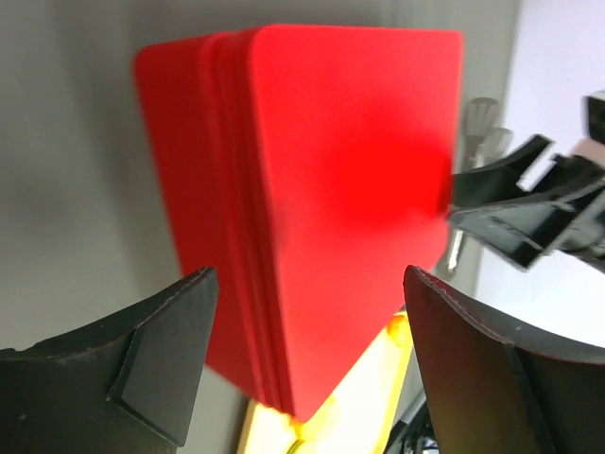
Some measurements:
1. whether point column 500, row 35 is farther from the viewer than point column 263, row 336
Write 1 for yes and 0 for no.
1
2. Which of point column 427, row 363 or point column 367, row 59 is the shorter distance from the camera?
point column 427, row 363
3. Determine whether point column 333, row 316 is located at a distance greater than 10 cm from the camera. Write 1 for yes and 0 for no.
1
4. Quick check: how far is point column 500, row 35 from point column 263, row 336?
approx. 63.6 cm
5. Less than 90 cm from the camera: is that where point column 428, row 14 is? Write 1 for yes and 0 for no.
1
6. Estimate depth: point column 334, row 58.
approx. 16.2 cm
